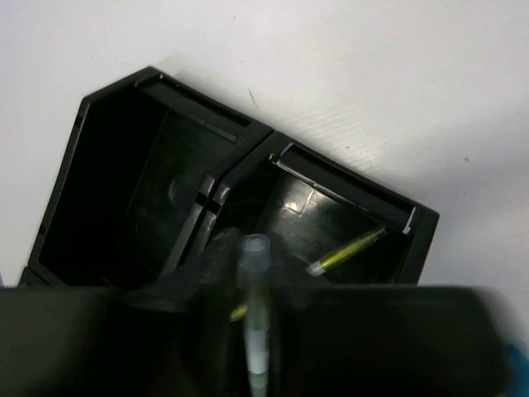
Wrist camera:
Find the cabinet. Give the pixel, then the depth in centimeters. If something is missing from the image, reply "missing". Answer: missing
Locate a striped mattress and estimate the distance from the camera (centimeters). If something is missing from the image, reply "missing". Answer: missing
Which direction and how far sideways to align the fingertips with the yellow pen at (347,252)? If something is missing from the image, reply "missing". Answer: The lateral offset of the yellow pen at (347,252) from the gripper fingertips is 6.6 cm to the right.
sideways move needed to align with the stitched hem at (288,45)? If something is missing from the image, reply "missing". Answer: missing
